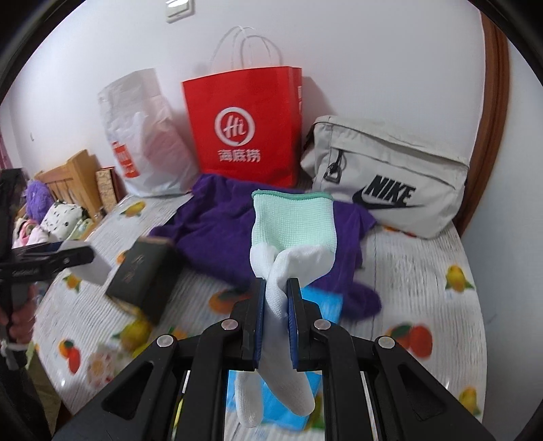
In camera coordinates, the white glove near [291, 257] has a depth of 0.13 meters.
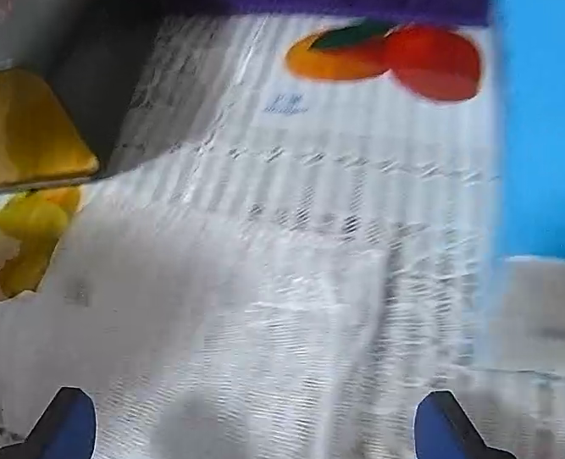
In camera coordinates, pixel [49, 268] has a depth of 0.18 meters.
